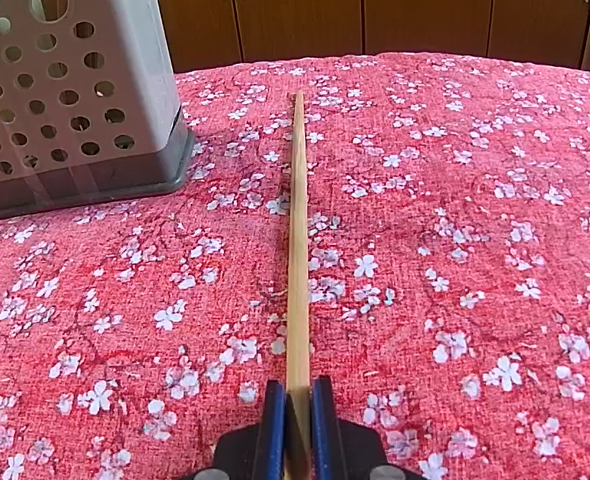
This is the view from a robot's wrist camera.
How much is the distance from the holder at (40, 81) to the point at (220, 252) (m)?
I'd say 0.111 m.

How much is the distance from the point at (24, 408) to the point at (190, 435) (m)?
I'd say 0.065 m.

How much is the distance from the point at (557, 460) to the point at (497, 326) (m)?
I'd say 0.050 m.

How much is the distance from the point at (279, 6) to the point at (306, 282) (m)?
I'd say 1.268 m.

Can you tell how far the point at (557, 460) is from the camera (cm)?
It's about 10.0 cm away.

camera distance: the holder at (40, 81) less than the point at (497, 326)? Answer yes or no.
No

